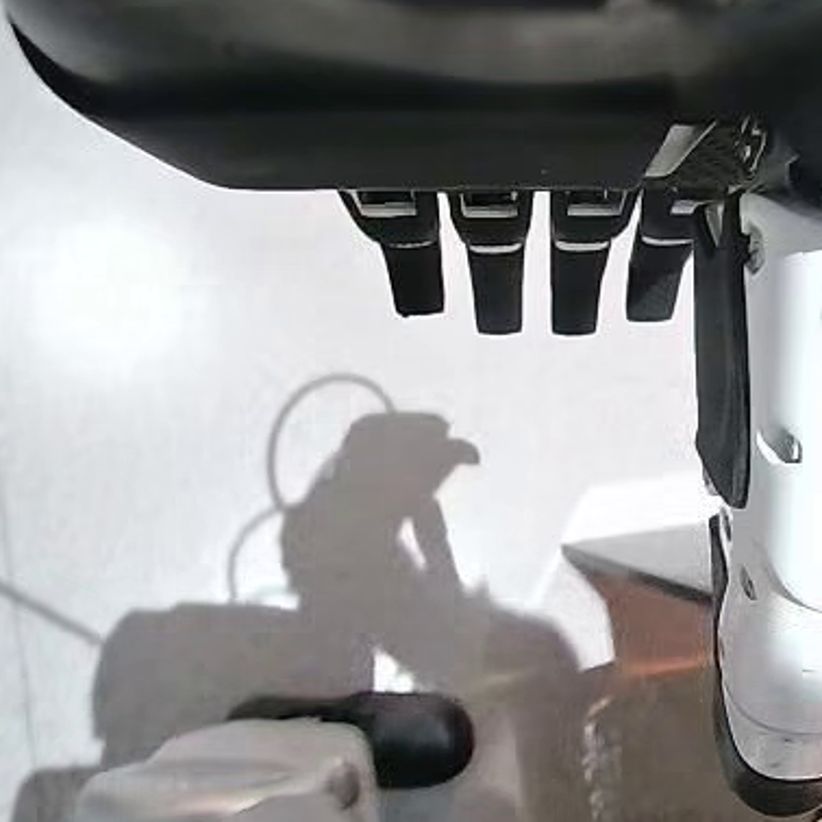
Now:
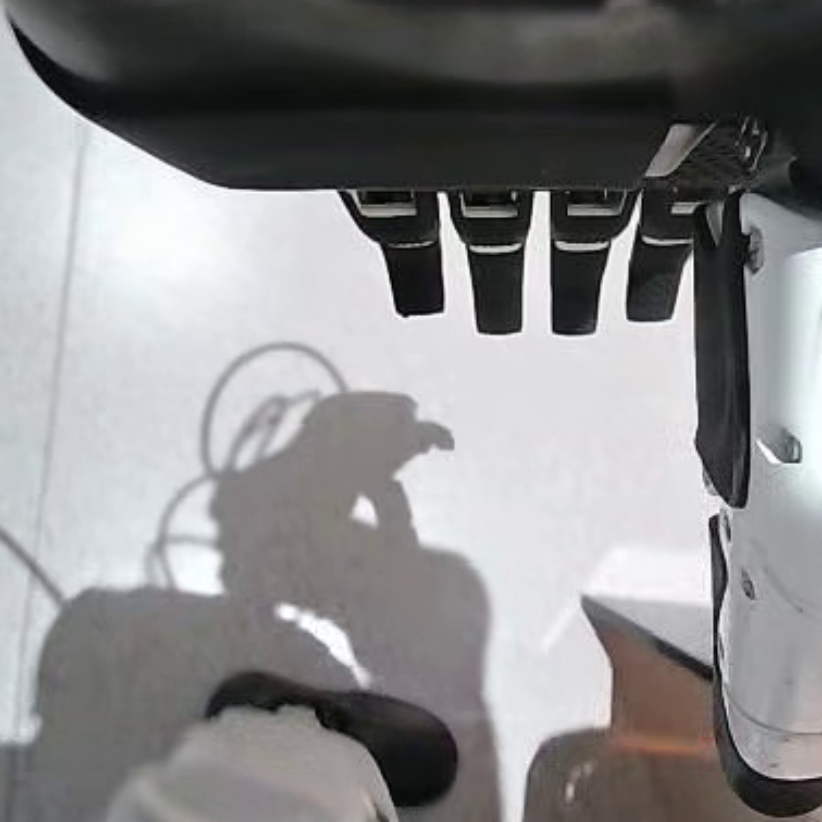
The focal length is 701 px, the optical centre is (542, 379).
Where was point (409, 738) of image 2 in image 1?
[420, 724]
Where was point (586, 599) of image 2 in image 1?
[565, 547]
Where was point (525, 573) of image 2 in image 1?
[500, 537]
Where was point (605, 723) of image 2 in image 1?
[609, 658]
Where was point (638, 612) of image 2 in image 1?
[618, 547]
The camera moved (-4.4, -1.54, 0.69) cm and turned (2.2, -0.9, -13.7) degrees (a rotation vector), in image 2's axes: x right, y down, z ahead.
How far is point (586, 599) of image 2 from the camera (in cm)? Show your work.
Match in image 1: (565, 547)
Lens distortion: small
Without the rotation = (565, 547) rotated by (-2.2, 0.9, 13.7) degrees = (532, 578)
Shift in x = 532 - 586 = -54 px
Pixels from centre = 532 - 542 = -10 px
Depth = (focal length · move right - pixels from centre · move ahead) / shift = (701 · (-4.4) - (-10) · 0.69) / (-54) = (-3084.4 - (-6.9)) / (-54) = -3077.5 / (-54) = 57.0 cm
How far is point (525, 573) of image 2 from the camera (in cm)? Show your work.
Match in image 1: (500, 537)
Lens distortion: small
Without the rotation = (500, 537) rotated by (-2.2, 0.9, 13.7) degrees = (471, 552)
Shift in x = 471 - 525 = -54 px
Pixels from centre = 471 - 542 = -71 px
Depth = (focal length · move right - pixels from centre · move ahead) / shift = (701 · (-4.4) - (-71) · 0.69) / (-54) = (-3084.4 - (-48.99)) / (-54) = -3035.41 / (-54) = 56.2 cm
